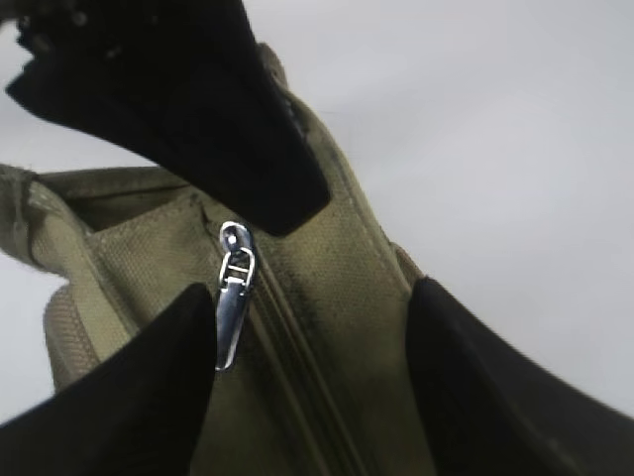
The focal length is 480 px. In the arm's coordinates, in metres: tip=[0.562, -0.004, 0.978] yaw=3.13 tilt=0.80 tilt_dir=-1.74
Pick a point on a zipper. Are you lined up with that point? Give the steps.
Zipper: at (291, 348)
Where the gripper would land if it went straight down: (301, 333)
Offset right in the picture ≈ -0.002 m
Offset up in the picture ≈ -0.004 m
Picture right, in the arm's axes = (cos(yaw), sin(yaw)) = (cos(3.13), sin(3.13)) = (-1.000, 0.012)
Picture up, in the arm's axes = (-sin(yaw), cos(yaw)) = (-0.012, -1.000)
Move = offset right * picture right + offset up * picture up = -0.002 * (-1.000, 0.012) + (-0.004) * (-0.012, -1.000) = (0.002, 0.004) m
New position = tip + move = (0.562, -0.004) + (0.002, 0.004) = (0.564, 0.000) m
Distance to move = sqrt(0.002^2 + 0.004^2) = 0.004 m
Lined up (within 0.02 m)? 0.004 < 0.02, so yes
